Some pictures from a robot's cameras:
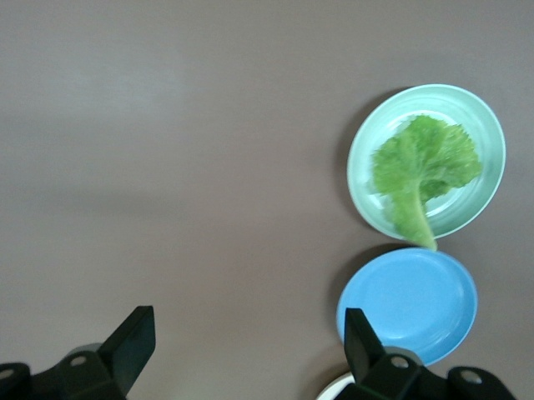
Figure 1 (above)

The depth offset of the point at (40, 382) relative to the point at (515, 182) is -0.34 metres.
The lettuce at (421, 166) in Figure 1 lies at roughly 0.41 metres from the camera.
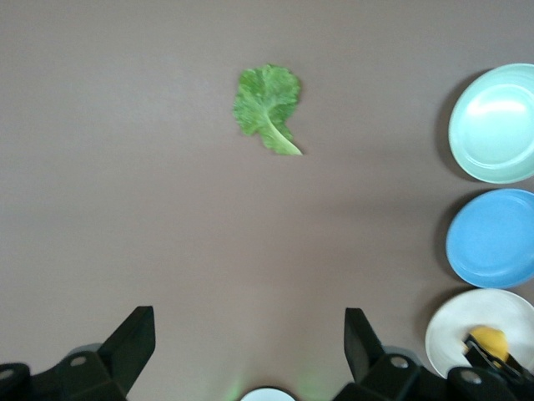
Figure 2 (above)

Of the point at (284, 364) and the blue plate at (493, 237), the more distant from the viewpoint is the point at (284, 364).
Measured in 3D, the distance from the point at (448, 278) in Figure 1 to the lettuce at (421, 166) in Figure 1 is 0.18 metres.
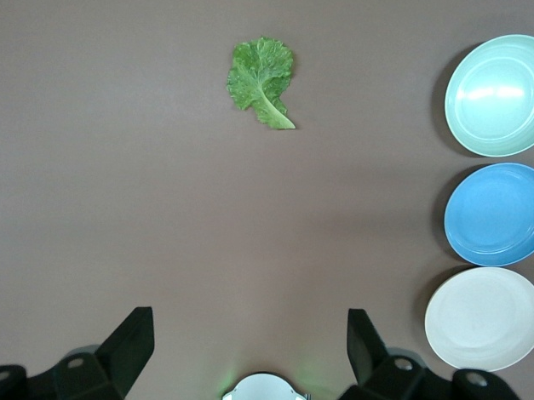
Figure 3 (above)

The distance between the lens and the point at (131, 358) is 0.13 metres.
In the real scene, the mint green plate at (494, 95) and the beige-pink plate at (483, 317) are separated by 0.44 metres, point to point.
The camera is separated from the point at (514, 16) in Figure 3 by 0.55 metres.
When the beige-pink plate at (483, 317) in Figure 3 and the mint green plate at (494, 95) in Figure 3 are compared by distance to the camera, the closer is the mint green plate.
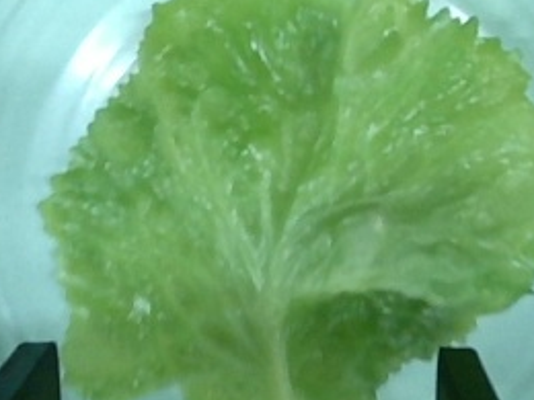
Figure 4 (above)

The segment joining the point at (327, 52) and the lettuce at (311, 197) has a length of 0.03 metres.
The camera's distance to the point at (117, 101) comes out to 0.18 metres.
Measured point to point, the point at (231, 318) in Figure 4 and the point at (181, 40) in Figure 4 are 0.06 metres apart.
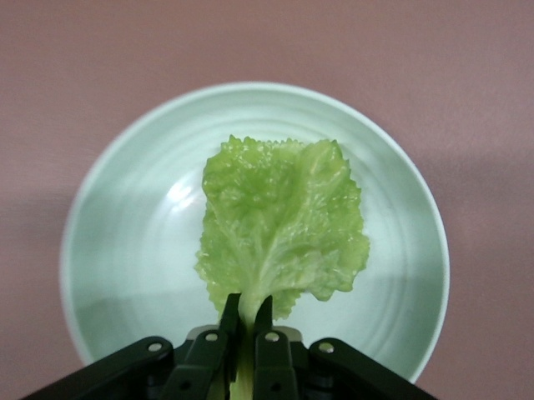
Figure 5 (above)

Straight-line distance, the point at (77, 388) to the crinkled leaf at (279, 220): 0.09 metres.
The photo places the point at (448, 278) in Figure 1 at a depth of 0.46 metres.
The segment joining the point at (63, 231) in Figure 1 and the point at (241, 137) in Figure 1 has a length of 0.28 metres.
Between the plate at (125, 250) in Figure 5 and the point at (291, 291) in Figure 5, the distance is 0.09 metres.
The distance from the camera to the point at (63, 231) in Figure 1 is 0.45 metres.
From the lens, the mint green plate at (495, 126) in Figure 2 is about 0.57 metres away.
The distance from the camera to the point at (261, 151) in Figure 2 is 0.60 metres.
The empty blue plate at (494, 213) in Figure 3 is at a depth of 0.62 metres.
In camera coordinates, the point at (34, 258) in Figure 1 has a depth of 0.46 metres.
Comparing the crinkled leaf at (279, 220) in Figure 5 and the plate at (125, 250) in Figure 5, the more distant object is the plate.
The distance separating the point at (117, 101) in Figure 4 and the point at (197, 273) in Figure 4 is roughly 0.04 metres.
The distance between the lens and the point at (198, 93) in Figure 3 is 0.61 metres.
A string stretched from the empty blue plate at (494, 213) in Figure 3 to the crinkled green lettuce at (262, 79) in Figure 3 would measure 0.50 metres.
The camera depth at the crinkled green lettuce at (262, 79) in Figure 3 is 0.58 metres.
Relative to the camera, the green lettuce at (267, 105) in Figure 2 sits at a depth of 0.57 metres.
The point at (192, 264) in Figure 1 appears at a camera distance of 0.47 metres.
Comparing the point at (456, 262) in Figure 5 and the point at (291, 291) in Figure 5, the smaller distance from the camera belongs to the point at (291, 291) in Figure 5.
